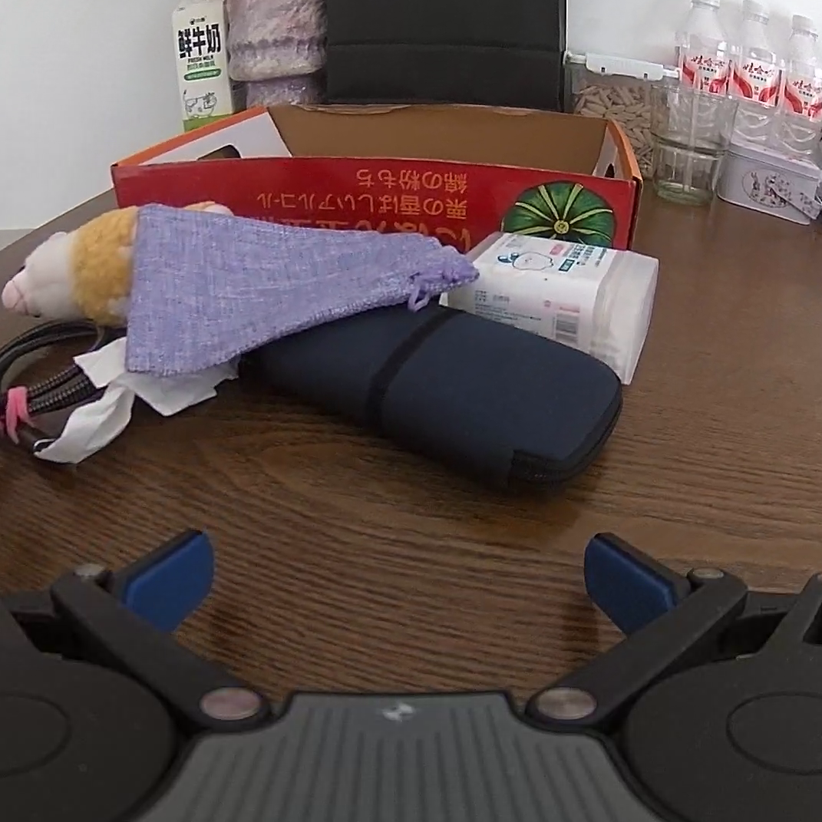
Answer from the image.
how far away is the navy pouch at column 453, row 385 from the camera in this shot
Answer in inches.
7.4 in.
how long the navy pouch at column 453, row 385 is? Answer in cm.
11.6 cm.
